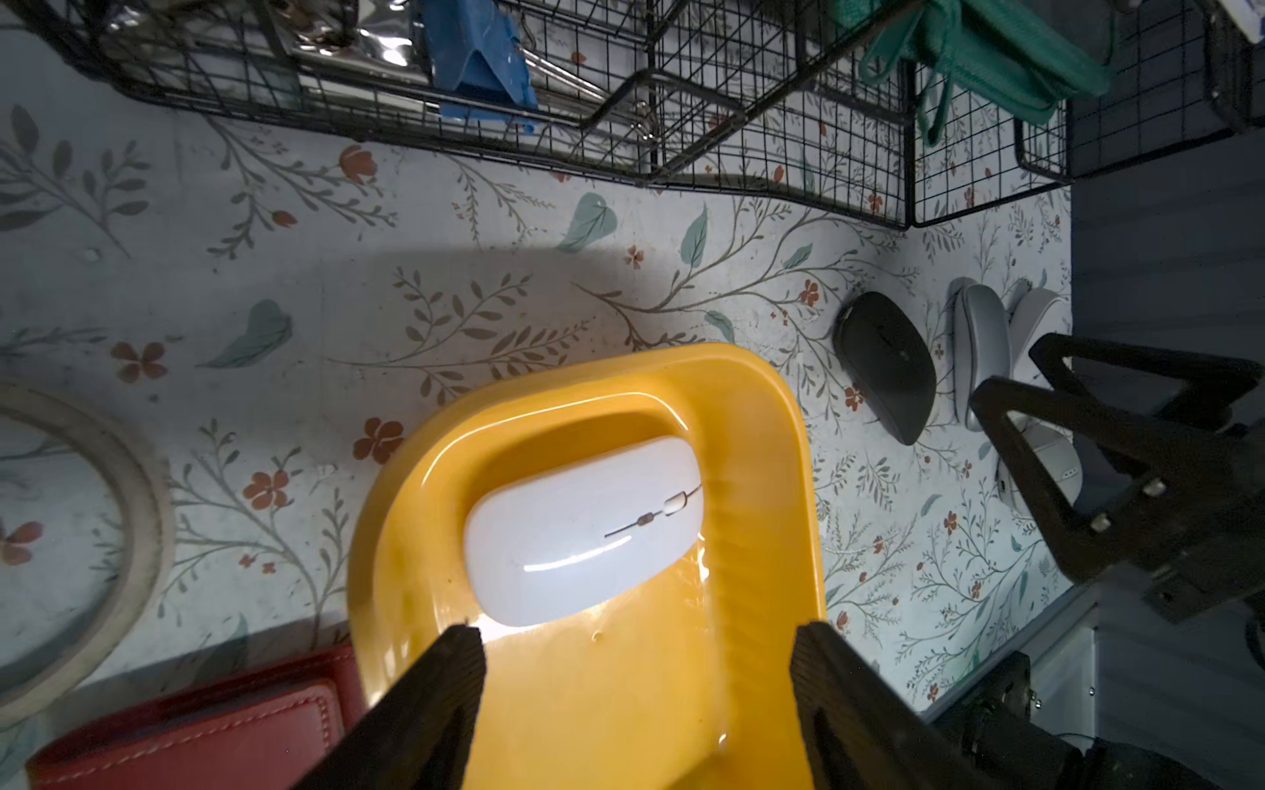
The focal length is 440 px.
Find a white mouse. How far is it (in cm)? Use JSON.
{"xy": [577, 533], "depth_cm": 17.2}
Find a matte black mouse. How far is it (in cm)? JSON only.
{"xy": [880, 347], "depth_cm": 27.9}
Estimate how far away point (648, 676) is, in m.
0.22
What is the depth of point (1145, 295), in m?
0.47
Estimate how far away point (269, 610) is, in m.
0.15
